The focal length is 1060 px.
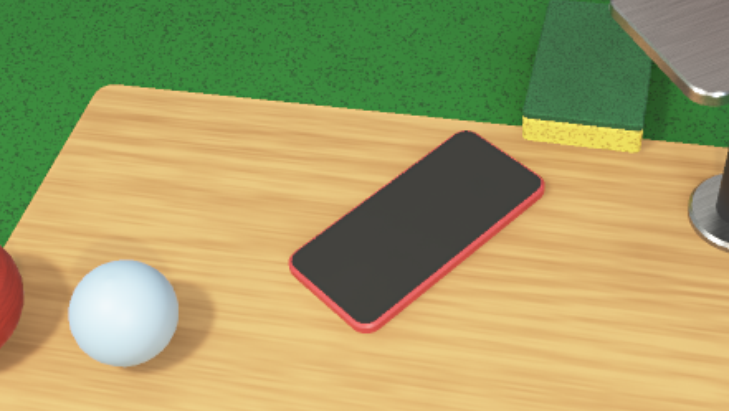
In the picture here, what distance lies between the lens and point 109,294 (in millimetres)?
548

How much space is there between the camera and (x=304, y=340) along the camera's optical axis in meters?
0.584

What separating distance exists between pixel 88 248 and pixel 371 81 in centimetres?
21.5

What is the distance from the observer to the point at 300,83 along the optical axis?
2.374 ft

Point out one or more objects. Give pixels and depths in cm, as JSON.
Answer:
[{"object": "phone", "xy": [415, 230], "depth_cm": 61.7}, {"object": "sponge", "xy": [587, 81], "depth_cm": 65.9}, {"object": "ball", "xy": [123, 312], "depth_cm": 54.6}]

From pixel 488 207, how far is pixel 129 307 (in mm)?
213

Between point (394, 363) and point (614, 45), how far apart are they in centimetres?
26.3

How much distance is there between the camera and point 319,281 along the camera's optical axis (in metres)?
0.600

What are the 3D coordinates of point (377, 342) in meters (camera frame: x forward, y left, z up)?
(0.579, -0.007, -0.075)

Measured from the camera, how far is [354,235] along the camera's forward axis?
2.032 ft

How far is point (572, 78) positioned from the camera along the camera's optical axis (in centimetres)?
66.3

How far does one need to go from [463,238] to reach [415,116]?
11.5 centimetres

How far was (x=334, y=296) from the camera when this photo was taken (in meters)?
0.592

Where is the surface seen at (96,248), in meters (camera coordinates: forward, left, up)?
(0.644, 0.160, -0.026)

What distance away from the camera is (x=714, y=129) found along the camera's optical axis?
65.7 centimetres
